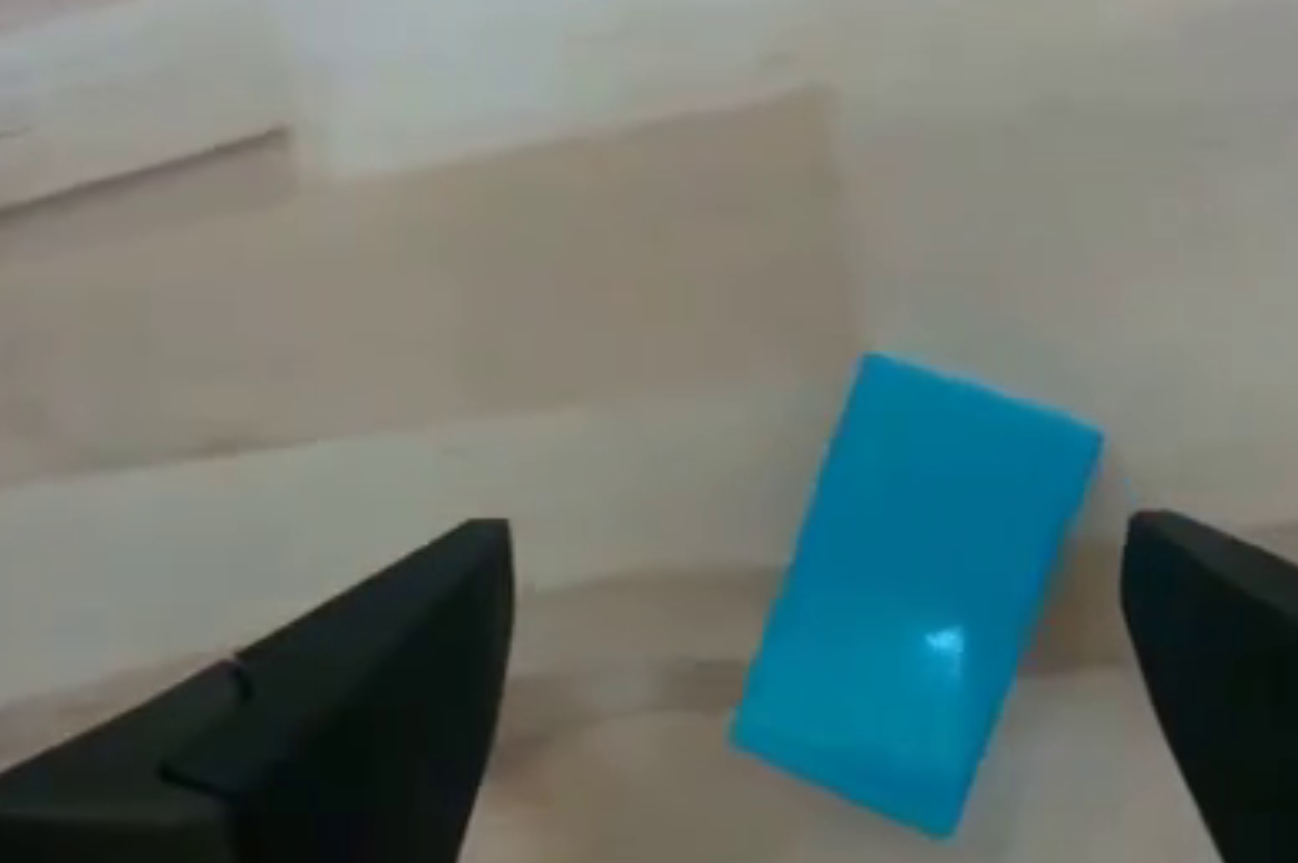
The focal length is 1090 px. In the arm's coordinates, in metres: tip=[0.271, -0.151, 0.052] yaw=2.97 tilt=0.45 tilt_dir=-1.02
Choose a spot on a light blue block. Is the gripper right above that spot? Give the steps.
Light blue block: pixel (924, 593)
Going straight down, the gripper lands at: (929, 513)
Gap right in the picture ~ 0.000 m
Gap up in the picture ~ -0.012 m
Picture right, in the arm's axes = (cos(yaw), sin(yaw)) = (cos(2.97), sin(2.97)) = (-0.985, 0.171)
Picture up, in the arm's axes = (-sin(yaw), cos(yaw)) = (-0.171, -0.985)
Move = gap right * picture right + gap up * picture up = 0.000 * (-0.985, 0.171) + (-0.012) * (-0.171, -0.985) = (0.002, 0.012) m
Goal = tip + move = (0.271, -0.151) + (0.002, 0.012) = (0.273, -0.139) m
Length of the move = sqrt(0.002**2 + 0.012**2) = 0.012 m
Lined up (within 0.02 m)? 0.012 < 0.02, so yes
